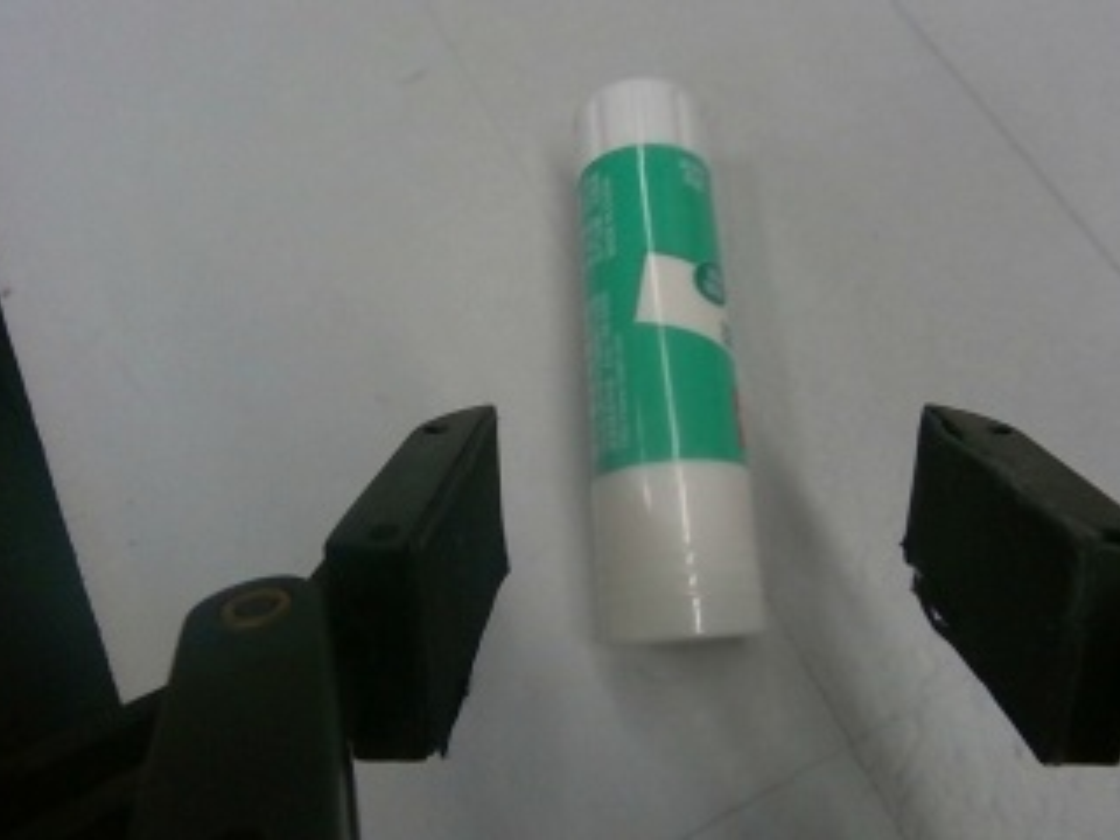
I need the width of the glue stick.
Answer: 23 mm
So how far away from us is the glue stick in this picture?
Answer: 108 mm
